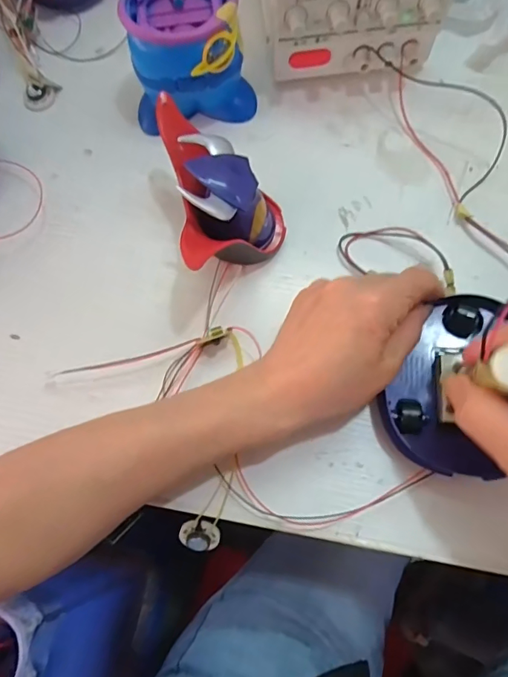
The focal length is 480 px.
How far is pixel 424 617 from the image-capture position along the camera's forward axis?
2.678 feet

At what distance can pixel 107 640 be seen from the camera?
0.467 m

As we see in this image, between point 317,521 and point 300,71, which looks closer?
point 317,521

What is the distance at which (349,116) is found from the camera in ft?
1.272

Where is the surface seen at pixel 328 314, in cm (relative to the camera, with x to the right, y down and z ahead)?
(4.1, -1.3, 26.1)

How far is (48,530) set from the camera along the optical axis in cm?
23.0

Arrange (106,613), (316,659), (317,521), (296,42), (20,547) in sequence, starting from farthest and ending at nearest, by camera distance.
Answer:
(106,613)
(316,659)
(296,42)
(317,521)
(20,547)

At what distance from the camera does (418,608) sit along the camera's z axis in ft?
2.709

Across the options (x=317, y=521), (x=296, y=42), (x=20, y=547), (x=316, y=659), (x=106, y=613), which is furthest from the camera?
(x=106, y=613)

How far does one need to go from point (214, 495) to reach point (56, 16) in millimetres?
429

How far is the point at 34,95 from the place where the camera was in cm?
39.7

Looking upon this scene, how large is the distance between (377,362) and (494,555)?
134mm

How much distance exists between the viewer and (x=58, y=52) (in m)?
0.416

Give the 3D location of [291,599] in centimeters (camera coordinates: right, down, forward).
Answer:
(3.4, 23.7, 43.3)

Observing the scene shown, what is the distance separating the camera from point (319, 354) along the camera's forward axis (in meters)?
0.253

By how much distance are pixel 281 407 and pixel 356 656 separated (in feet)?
0.991

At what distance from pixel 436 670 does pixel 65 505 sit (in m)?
0.934

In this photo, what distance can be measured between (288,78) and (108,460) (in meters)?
0.324

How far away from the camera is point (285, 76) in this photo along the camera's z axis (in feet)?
1.259

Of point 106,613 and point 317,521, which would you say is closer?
point 317,521

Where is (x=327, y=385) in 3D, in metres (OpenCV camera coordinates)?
(0.040, 0.025, 0.257)

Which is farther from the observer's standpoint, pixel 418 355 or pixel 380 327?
pixel 418 355

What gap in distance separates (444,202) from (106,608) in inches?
18.57
